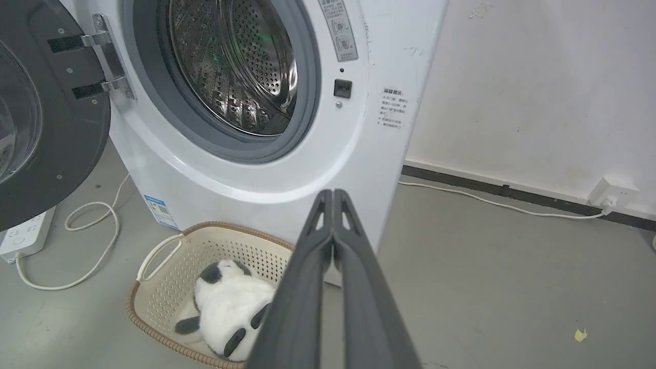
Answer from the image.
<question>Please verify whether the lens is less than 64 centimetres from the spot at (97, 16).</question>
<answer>yes</answer>
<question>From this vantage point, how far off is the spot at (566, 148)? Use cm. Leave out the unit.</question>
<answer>72.5</answer>
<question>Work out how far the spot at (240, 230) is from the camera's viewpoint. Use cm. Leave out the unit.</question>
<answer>53.9</answer>
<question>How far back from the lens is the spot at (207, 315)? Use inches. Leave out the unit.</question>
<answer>18.0</answer>
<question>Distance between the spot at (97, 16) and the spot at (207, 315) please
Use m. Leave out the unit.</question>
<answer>0.543</answer>
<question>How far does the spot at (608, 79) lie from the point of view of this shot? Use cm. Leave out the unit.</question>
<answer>60.7</answer>
